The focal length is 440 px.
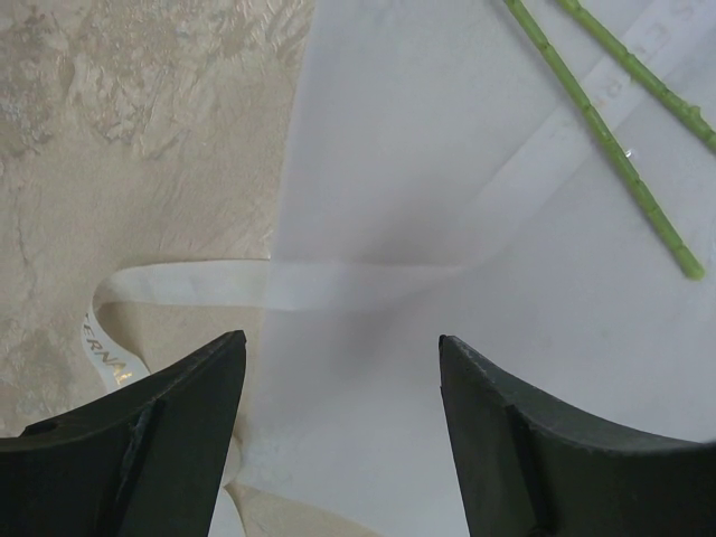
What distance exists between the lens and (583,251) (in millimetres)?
197

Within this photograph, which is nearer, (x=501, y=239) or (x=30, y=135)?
(x=501, y=239)

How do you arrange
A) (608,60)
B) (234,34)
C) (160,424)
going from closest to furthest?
1. (160,424)
2. (608,60)
3. (234,34)

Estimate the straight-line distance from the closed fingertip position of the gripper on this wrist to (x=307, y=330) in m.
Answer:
0.081

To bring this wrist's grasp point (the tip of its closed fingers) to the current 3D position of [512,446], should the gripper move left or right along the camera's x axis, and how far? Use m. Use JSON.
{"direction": "right", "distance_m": 0.035}

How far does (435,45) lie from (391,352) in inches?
5.71

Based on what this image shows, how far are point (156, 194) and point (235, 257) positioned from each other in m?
0.053

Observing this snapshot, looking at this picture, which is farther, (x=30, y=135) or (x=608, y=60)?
(x=30, y=135)

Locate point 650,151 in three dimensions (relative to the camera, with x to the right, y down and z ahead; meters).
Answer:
(0.122, -0.052, 0.185)

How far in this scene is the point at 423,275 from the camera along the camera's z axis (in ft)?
0.692

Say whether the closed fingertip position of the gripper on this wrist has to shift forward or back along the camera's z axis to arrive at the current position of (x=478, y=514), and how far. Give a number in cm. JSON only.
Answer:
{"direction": "back", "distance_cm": 4.7}

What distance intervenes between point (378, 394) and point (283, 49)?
17.5 centimetres

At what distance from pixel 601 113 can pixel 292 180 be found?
14.1 centimetres

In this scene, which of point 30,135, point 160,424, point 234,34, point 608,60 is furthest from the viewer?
point 30,135

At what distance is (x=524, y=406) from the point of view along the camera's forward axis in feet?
0.279

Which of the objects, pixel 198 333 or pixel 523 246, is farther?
pixel 198 333

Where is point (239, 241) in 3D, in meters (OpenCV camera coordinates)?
(-0.064, -0.016, 0.223)

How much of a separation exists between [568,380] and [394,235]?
0.110 m

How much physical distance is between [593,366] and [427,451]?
0.093 metres

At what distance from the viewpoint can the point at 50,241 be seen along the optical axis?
24.0cm

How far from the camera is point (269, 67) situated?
8.00 inches

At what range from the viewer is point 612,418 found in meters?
0.210

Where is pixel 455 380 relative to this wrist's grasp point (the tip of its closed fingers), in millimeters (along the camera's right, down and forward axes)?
(34, 6, -24)

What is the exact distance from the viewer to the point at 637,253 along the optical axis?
7.63 inches

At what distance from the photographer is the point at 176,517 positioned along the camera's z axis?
3.63 inches

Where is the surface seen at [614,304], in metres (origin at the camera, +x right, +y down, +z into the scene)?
(0.115, 0.015, 0.200)

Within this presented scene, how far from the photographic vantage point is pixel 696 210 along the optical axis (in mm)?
187
